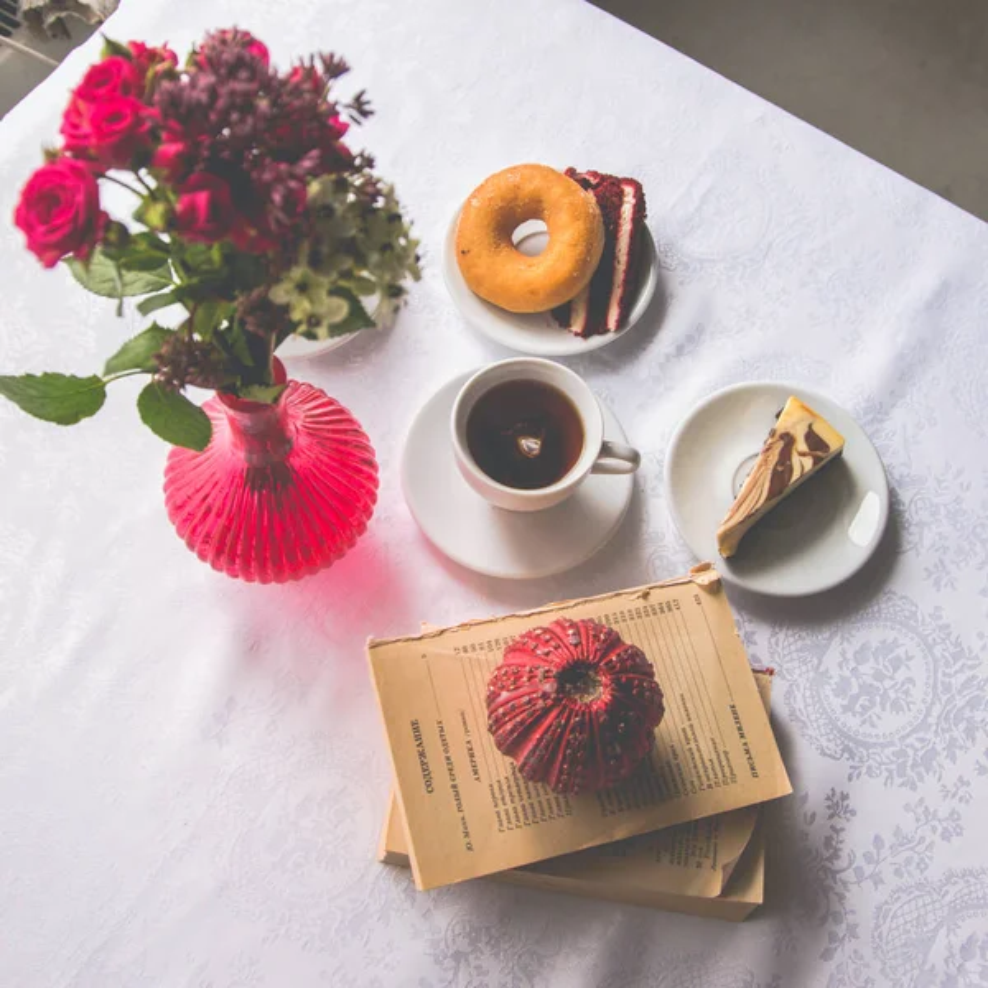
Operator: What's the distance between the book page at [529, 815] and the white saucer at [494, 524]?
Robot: 6.8 in
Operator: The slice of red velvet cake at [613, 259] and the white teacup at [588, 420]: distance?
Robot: 4.9 in
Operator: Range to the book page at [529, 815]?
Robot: 31.3 in
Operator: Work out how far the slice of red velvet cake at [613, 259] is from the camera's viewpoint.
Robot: 35.8 in
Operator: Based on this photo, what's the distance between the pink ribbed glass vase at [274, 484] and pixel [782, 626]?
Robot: 11.9 in
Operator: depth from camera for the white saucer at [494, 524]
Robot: 34.4 in
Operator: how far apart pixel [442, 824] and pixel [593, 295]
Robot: 12.8 in
